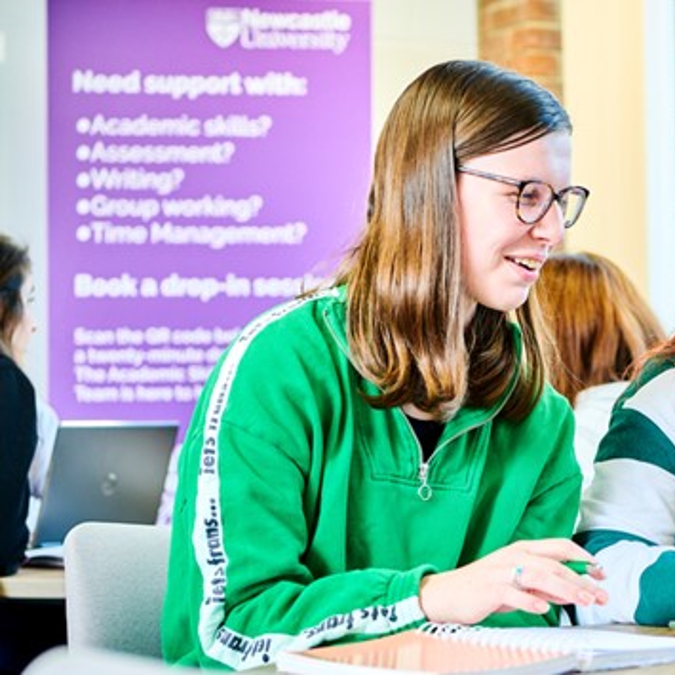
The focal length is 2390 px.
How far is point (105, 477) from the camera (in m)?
3.436
